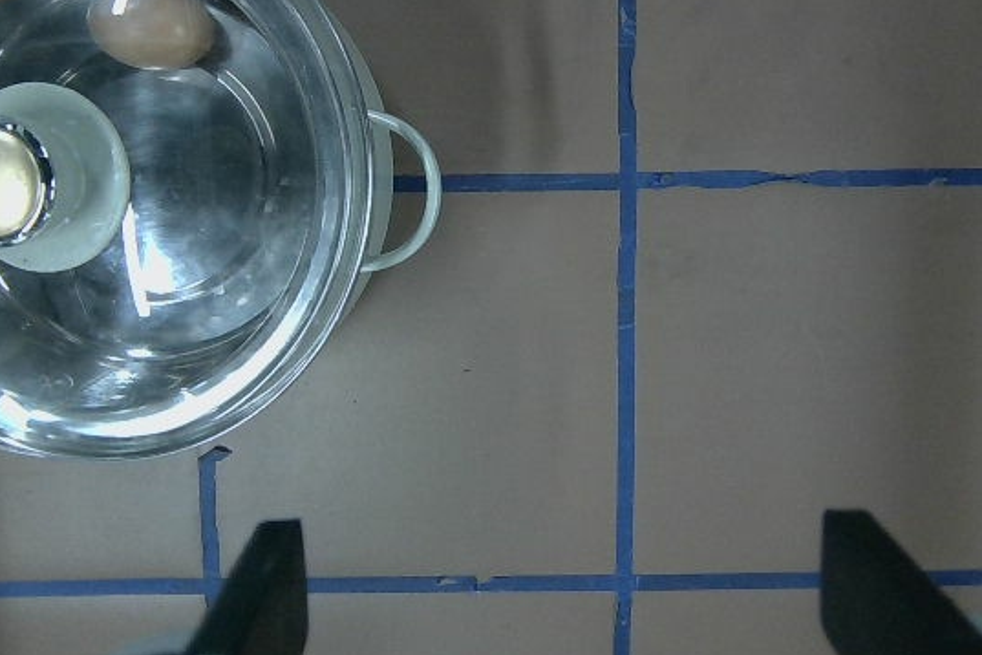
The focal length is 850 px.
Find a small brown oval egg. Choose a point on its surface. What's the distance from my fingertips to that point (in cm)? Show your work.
Where the fingertips would meet: at (558, 539), depth ≈ 16.0 cm
Small brown oval egg: at (163, 30), depth ≈ 40.2 cm
Forward = object depth − fingertip depth = 40.2 − 16.0 = 24.2 cm
Right of the fingertips ≈ -17.1 cm
Down from the fingertips ≈ -15.1 cm
Distance = √(forward² + right² + down²) = √(24.2² + (-17.1)² + (-15.1)²) = 33.3 cm
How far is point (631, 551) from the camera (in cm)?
49.8
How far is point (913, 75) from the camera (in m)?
0.476
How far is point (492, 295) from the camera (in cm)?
48.6
